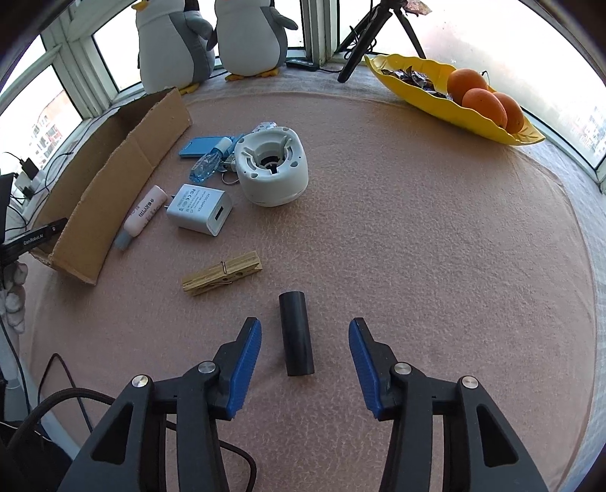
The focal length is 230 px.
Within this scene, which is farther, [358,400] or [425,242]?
[425,242]

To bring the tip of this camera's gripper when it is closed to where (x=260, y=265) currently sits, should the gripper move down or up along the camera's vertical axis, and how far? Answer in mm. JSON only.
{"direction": "up", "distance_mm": 34}

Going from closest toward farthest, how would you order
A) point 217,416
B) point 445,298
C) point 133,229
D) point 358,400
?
point 217,416
point 358,400
point 445,298
point 133,229

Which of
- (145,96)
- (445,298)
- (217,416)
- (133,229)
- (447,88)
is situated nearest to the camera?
(217,416)

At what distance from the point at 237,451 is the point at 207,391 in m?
0.095

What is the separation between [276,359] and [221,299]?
57mm

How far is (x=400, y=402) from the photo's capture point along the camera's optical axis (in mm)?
62

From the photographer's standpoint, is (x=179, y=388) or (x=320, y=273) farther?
(x=320, y=273)

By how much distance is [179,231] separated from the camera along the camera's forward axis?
186mm

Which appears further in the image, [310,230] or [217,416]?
[310,230]

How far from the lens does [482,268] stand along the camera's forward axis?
0.503 ft

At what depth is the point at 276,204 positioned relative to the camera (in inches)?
6.64

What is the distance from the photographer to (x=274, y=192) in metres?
0.154

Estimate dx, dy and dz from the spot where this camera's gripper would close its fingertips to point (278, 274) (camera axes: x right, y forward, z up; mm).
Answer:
(-19, 34, 28)

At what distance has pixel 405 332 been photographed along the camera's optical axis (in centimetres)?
14.1

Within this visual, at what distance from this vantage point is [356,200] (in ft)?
0.609

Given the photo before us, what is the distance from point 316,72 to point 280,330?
42.0cm

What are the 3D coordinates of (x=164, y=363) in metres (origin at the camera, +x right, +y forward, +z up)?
(-0.103, 0.140, -0.075)

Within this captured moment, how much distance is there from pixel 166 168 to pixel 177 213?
11.0cm

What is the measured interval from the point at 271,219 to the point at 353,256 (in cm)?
7.0

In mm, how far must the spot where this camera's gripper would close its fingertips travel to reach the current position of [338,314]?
29

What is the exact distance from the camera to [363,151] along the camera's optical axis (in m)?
0.210

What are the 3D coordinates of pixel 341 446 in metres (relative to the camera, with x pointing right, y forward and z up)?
(0.023, 0.113, -0.115)

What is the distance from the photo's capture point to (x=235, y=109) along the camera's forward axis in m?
0.265

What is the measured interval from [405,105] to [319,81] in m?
0.141

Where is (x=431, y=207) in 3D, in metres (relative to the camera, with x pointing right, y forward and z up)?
(0.111, 0.179, 0.048)

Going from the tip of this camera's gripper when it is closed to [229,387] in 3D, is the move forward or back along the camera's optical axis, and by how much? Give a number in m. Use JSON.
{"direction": "back", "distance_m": 0.060}
